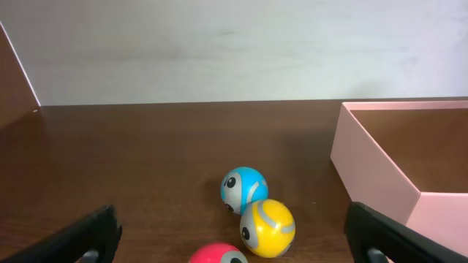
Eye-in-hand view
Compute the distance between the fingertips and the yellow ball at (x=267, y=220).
0.151 meters
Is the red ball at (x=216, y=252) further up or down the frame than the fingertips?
down
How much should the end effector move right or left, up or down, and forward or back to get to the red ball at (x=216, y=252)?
left 0.015 meters / down 0.110 meters / forward 0.066 meters
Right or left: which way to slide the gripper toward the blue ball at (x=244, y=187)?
right
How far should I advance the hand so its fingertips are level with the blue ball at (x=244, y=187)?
0.149 meters
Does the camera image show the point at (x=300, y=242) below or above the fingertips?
below
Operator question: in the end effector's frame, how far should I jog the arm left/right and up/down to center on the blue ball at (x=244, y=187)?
right 0.012 meters / down 0.107 meters
